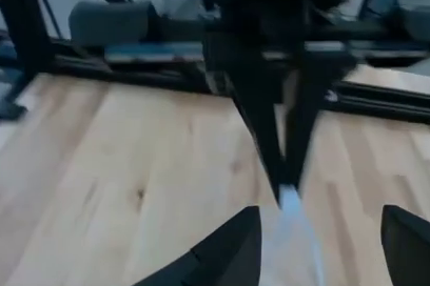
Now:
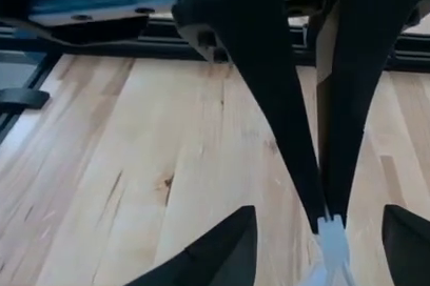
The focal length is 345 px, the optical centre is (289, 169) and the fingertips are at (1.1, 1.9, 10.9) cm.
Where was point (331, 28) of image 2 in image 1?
[299, 80]
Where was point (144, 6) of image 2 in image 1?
[182, 56]
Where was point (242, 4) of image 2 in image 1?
[248, 63]
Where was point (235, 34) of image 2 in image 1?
[242, 78]
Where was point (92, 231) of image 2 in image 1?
[67, 234]
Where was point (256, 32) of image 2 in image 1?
[254, 78]
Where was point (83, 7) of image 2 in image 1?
[138, 53]
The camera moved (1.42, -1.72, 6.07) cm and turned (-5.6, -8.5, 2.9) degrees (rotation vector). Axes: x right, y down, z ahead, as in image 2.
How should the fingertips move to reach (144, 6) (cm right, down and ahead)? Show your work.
Match in image 1: (182, 56)
Lens distortion: small
With the camera's turn undone = (182, 56) rotated by (5.6, 8.5, -2.9) degrees = (227, 26)
Disparity in x = 227 - 144 = 83 px
Pixels from centre = 227 - 289 = -62 px
Depth = (focal length · move right - pixels from centre · move ahead) / disparity = (345 · 1.42 - (-62) · 6.07) / 83 = (489.9 - (-376.34)) / 83 = 866.24 / 83 = 10.4 cm
Right of the camera = (x - centre x) · depth / focal length = (144 - 289) · 10.4 / 345 = -4.4 cm
Down from the camera = (y - centre y) · depth / focal length = (6 - 169) · 10.4 / 345 = -4.9 cm
Offset = (right, down, depth) - fingertips = (-4.4, -4.9, 10.4) - (1.1, 1.9, 10.9) = (-5.5, -6.8, -0.5) cm
Between the fingers? no
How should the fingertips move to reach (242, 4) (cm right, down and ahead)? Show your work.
Match in image 1: (248, 63)
Lens distortion: small
With the camera's turn undone = (248, 63) rotated by (5.6, 8.5, -2.9) degrees = (293, 27)
Disparity in x = 293 - 242 = 51 px
Pixels from centre = 293 - 289 = 4 px
Depth = (focal length · move right - pixels from centre · move ahead) / disparity = (345 · 1.42 - 4 · 6.07) / 51 = (489.9 - 24.28) / 51 = 465.62 / 51 = 9.1 cm
Right of the camera = (x - centre x) · depth / focal length = (242 - 289) · 9.1 / 345 = -1.2 cm
Down from the camera = (y - centre y) · depth / focal length = (4 - 169) · 9.1 / 345 = -4.4 cm
Offset = (right, down, depth) - fingertips = (-1.2, -4.4, 9.1) - (1.1, 1.9, 10.9) = (-2.3, -6.3, -1.8) cm
Between the fingers? no
